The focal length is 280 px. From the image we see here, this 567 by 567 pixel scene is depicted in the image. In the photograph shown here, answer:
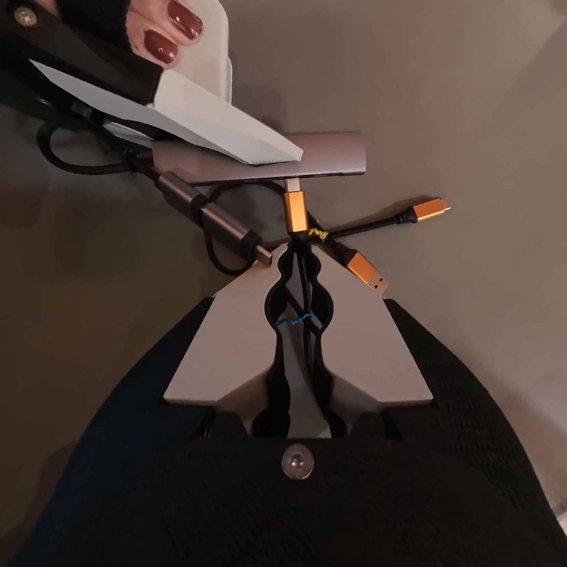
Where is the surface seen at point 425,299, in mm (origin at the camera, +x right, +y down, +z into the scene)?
(94, 10, 175)

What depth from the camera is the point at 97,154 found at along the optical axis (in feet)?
0.60

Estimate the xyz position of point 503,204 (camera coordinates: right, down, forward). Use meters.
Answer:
(0.153, -0.055, 0.178)

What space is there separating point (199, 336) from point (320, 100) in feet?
0.60

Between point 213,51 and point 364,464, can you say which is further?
point 213,51

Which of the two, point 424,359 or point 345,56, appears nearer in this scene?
point 424,359

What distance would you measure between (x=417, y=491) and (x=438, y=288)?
0.508 feet

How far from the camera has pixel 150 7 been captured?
0.10 meters

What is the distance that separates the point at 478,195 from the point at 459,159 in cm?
2.9

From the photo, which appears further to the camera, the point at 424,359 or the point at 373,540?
the point at 424,359

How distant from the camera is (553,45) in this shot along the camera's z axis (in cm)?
18.5

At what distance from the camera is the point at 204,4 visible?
0.366 ft

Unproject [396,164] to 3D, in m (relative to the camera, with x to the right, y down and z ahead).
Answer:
(0.079, -0.083, 0.181)

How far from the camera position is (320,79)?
7.32 inches

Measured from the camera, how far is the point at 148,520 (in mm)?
47

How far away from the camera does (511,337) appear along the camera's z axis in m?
0.17

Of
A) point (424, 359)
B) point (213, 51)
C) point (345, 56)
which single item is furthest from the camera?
point (345, 56)

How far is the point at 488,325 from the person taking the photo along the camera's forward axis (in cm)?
17.3

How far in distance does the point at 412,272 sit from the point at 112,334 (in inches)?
7.56

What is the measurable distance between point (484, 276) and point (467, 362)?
58mm

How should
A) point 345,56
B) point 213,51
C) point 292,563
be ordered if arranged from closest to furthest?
point 292,563, point 213,51, point 345,56

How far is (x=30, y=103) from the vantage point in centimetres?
13.4

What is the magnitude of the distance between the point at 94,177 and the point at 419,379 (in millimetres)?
214
